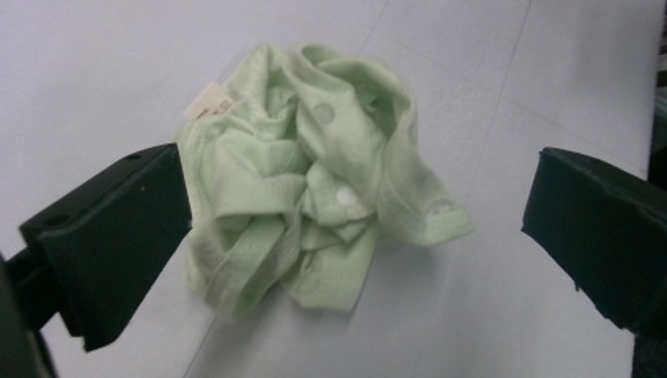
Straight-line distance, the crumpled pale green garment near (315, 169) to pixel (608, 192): 9.6 centimeters.
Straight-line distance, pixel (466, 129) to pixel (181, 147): 15.8 centimeters.
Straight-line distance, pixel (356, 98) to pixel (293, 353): 11.4 centimeters.
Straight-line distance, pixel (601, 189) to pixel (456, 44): 18.5 centimeters.
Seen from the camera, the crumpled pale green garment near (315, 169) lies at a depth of 14.0 centimeters.
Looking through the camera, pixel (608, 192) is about 6.7 centimeters away.
